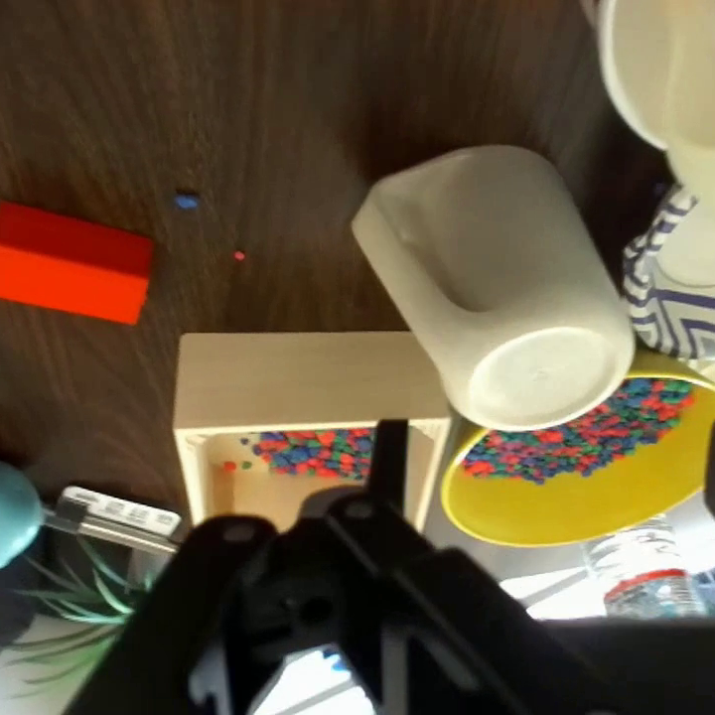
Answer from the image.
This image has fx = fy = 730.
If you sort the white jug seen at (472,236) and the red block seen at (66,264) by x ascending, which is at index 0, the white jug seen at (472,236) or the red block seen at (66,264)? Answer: the red block
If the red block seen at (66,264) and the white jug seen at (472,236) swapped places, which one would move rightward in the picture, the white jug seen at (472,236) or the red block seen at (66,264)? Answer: the red block
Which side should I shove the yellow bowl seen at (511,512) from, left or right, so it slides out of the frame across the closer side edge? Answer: left
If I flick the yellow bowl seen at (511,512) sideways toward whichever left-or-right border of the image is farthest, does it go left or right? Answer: left
